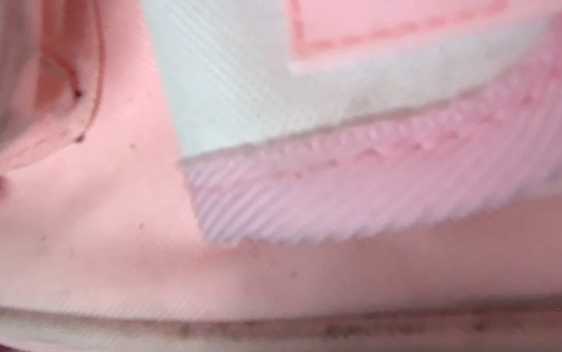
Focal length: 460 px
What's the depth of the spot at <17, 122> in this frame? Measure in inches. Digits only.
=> 2.9
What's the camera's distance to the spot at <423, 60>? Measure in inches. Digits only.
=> 1.9
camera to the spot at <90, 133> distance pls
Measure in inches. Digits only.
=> 3.2
